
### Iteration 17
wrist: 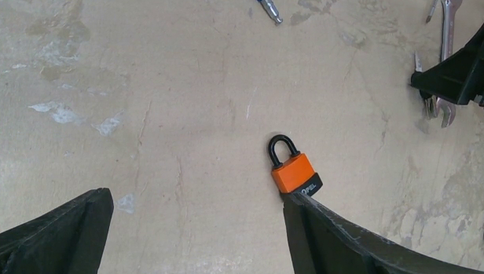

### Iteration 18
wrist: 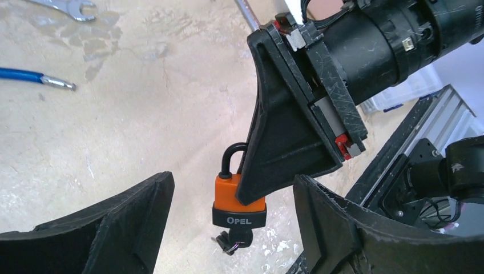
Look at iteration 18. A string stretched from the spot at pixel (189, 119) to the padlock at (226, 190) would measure 0.177 m.
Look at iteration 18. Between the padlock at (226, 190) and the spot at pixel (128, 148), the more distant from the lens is the spot at pixel (128, 148).
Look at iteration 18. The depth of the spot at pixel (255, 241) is 0.330 m.
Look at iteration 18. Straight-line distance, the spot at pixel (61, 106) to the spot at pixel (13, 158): 0.075 m.
